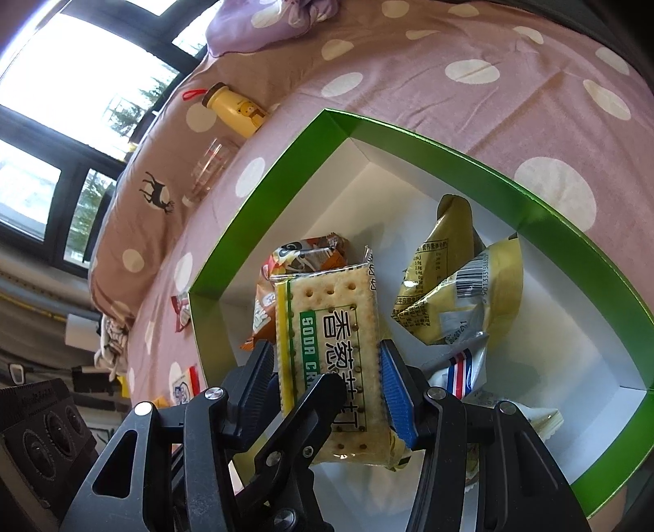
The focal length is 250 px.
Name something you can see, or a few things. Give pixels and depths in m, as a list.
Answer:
- green-rimmed white cardboard box (409,135): 0.107 m

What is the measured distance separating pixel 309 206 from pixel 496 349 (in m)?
0.178

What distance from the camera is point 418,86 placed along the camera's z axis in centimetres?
20.8

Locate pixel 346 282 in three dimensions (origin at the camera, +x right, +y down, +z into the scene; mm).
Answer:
(10, 1, 123)

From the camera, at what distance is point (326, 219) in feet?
0.721

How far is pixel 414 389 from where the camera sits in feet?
0.259

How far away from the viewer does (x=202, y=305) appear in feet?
0.686

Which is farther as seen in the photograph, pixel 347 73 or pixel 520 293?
pixel 347 73

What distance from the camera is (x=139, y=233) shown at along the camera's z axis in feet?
1.617

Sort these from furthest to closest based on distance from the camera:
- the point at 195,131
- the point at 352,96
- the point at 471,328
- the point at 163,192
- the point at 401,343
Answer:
the point at 163,192 > the point at 195,131 > the point at 352,96 > the point at 401,343 > the point at 471,328

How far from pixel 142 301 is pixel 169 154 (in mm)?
427

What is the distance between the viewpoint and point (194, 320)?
187 mm

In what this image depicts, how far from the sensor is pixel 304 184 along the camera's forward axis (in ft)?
0.640

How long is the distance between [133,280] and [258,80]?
58.7 centimetres

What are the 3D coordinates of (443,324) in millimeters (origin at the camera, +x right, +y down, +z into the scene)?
(52, 20, 101)

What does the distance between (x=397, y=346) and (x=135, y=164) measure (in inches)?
25.04

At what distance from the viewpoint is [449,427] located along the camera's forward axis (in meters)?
0.059

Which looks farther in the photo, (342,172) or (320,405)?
(342,172)
